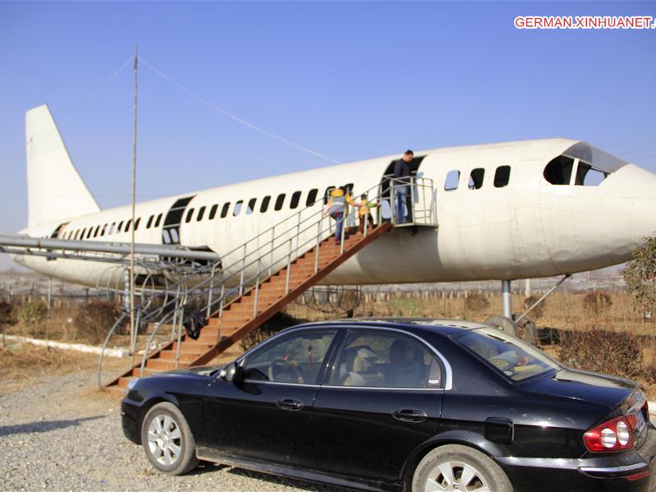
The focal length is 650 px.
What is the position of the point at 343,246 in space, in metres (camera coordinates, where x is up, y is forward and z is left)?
(-0.02, 13.33, -0.32)

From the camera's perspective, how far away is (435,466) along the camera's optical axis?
4.87m

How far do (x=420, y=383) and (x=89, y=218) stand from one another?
85.9 feet

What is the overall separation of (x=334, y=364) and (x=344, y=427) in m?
0.60

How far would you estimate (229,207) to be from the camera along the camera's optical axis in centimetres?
1943

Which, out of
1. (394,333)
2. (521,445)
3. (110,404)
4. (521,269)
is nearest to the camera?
(521,445)

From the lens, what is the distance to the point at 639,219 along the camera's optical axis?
36.5 feet

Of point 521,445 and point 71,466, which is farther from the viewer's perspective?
point 71,466

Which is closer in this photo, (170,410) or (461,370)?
(461,370)

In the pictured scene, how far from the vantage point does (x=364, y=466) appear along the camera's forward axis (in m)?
5.33

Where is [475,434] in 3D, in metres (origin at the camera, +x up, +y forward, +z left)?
(-1.38, 4.76, -1.08)

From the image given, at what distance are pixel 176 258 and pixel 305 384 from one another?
50.3 ft

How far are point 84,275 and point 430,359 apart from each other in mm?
25219

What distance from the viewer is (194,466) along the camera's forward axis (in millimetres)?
6634

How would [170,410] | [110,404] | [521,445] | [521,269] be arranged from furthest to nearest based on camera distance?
[521,269] → [110,404] → [170,410] → [521,445]

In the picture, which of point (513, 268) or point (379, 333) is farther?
point (513, 268)

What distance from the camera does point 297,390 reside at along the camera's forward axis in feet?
19.4

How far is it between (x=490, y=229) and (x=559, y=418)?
27.8 feet

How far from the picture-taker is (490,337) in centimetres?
580

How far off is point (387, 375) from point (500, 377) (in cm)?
98

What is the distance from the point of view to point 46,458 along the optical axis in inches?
288

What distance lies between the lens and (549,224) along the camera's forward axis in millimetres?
12000

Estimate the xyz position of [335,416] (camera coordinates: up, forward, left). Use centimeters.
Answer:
(-145, 552, -6)
